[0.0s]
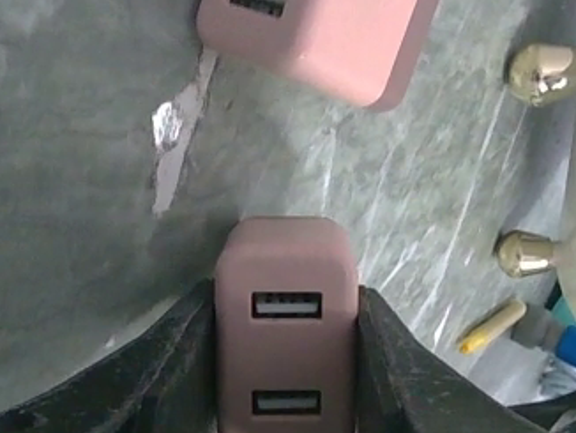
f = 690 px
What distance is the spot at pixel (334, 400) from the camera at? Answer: Around 5.4 in
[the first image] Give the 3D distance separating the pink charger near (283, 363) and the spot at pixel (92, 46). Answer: Around 2.7 in
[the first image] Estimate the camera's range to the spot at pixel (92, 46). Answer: Around 4.5 in
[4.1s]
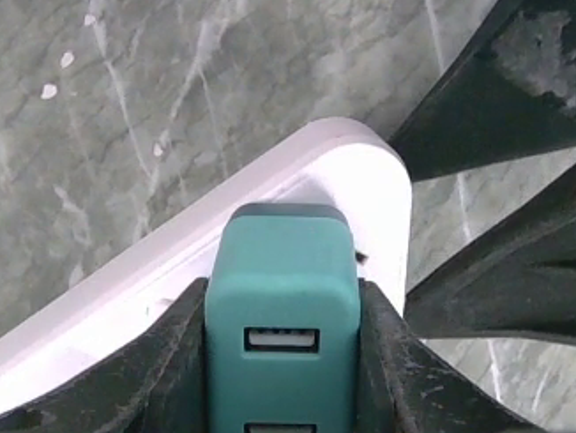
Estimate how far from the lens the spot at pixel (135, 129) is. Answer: Around 8.3 in
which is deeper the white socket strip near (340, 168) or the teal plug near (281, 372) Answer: The white socket strip
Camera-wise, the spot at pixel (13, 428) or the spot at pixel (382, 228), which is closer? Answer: The spot at pixel (13, 428)
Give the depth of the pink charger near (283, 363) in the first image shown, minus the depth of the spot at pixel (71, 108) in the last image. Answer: -2.8 in
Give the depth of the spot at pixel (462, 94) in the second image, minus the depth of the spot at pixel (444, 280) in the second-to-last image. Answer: -4.3 in
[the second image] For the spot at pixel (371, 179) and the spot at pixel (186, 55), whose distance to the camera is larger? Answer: The spot at pixel (186, 55)
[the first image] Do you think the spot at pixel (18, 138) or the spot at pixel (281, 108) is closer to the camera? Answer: The spot at pixel (18, 138)
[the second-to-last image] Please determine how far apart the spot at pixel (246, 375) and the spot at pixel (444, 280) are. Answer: Around 7.8 in
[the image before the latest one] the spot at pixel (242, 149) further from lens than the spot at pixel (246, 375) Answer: Yep
